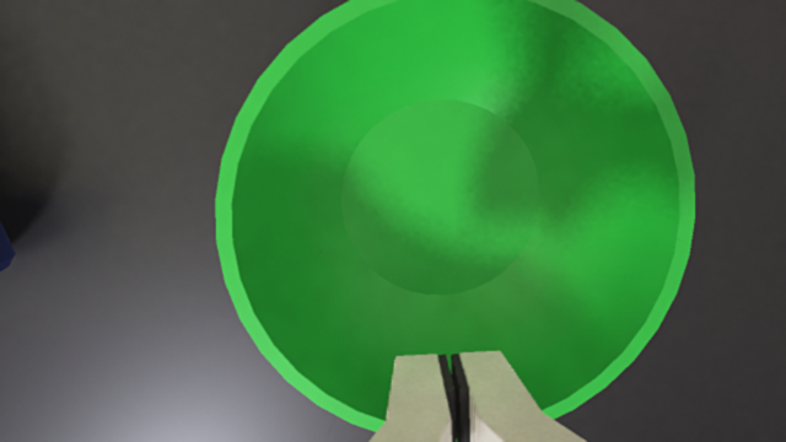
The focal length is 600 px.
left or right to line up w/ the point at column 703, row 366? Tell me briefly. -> The point at column 703, row 366? right.
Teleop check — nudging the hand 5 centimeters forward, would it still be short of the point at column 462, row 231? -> no
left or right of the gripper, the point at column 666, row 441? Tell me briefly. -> Going by the photo, right.
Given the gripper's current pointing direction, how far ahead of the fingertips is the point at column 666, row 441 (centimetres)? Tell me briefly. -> 3.7 centimeters more.
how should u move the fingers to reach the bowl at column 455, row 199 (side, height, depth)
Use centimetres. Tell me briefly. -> I'd say 0.4 centimeters right, 3.3 centimeters up and 3.1 centimeters forward.
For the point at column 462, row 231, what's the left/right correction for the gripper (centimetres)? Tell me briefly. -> It comes to 0.6 centimeters right.
